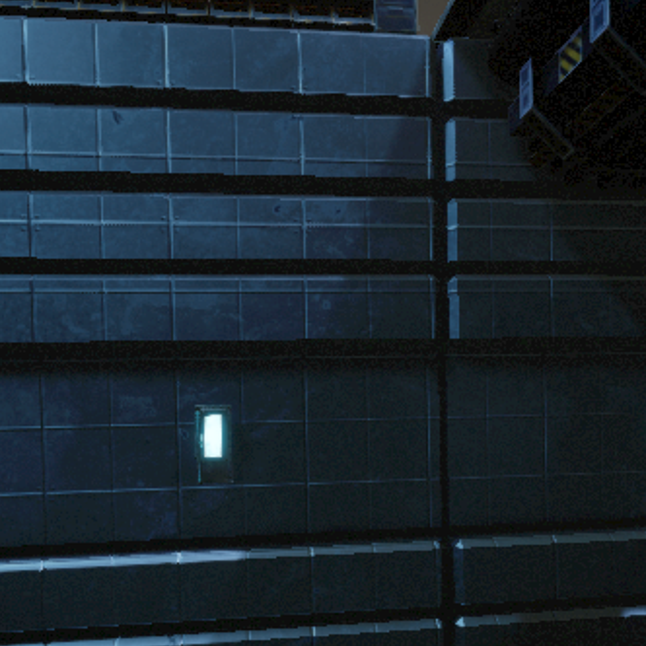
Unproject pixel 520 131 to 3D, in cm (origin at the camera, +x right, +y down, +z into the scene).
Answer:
(229, -214, 792)

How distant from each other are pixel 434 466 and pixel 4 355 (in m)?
5.17

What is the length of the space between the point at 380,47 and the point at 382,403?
4129 millimetres

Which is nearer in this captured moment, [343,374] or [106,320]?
[106,320]

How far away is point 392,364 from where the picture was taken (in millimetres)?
7602

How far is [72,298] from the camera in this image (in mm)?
6955

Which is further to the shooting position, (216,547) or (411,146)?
(411,146)

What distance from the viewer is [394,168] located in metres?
7.79

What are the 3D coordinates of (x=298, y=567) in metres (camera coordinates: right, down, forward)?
(-0.28, 2.83, 6.81)

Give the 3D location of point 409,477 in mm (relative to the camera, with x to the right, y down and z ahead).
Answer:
(1056, 1905, 7399)

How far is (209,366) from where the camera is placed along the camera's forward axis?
23.8ft

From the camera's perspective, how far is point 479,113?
8.25 meters

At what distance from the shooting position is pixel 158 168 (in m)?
7.35

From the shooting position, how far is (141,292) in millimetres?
7083

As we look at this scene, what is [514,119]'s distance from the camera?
790cm

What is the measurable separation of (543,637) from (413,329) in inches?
160

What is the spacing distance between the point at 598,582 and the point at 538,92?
223 inches

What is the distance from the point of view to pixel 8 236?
274 inches

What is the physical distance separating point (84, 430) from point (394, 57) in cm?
563

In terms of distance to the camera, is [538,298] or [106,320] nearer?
[106,320]

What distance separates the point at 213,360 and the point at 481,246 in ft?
11.4
